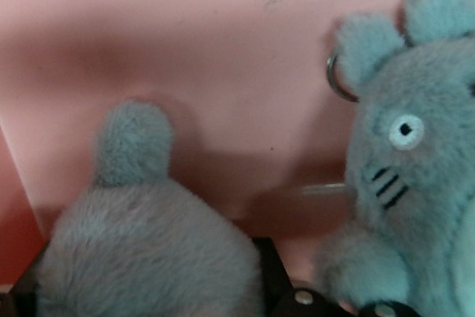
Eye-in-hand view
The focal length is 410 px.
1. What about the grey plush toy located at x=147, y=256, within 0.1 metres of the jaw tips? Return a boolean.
true
